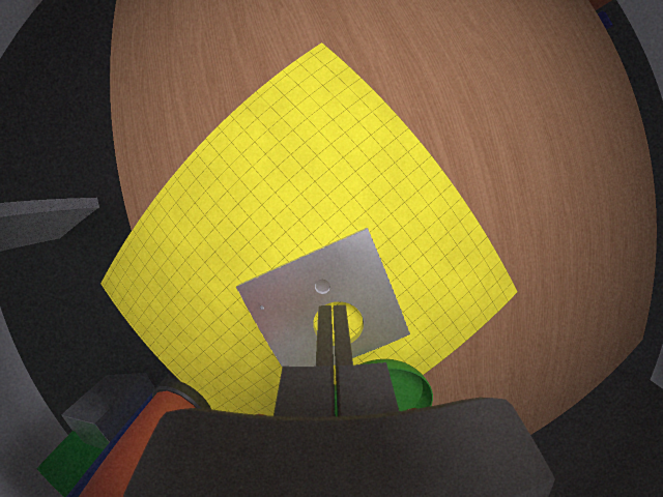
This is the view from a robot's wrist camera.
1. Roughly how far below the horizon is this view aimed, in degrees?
81
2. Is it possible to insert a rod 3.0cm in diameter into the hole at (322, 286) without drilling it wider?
No
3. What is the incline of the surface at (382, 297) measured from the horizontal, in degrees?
0
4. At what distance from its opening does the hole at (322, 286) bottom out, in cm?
0.6
